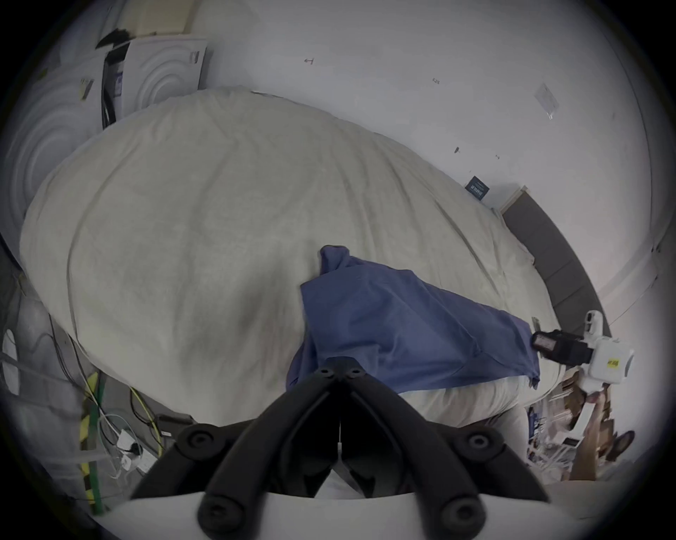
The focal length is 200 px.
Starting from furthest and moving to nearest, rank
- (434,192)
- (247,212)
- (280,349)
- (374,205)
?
(434,192) > (374,205) > (247,212) > (280,349)

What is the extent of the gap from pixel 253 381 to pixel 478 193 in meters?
1.573

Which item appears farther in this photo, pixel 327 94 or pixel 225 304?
pixel 327 94

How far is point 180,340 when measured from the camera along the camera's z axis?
13.9 cm

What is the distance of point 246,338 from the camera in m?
0.169

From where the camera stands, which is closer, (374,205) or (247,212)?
(247,212)

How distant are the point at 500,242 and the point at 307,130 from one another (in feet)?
2.894

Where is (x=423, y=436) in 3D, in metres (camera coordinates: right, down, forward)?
(0.026, 0.051, 0.044)

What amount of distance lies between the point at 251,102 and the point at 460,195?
1009 mm

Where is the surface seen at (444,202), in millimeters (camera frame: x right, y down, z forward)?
(360, -232, 593)

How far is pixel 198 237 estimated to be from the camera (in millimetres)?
198

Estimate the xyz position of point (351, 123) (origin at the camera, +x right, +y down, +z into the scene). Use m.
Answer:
(0.066, -0.738, 0.826)

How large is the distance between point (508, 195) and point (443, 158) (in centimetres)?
63.9

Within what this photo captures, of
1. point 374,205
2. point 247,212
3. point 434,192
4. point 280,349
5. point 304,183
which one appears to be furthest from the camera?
point 434,192

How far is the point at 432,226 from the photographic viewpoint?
44.5cm

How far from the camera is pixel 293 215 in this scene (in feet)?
0.899

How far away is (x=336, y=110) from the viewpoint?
34.35 inches

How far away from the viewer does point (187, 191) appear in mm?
223

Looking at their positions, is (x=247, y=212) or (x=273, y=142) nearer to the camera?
(x=247, y=212)

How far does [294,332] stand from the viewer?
19.0 cm

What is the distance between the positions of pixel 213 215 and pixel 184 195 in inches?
2.60

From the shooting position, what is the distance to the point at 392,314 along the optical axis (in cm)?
18.2

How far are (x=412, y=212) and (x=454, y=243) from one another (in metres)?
0.139
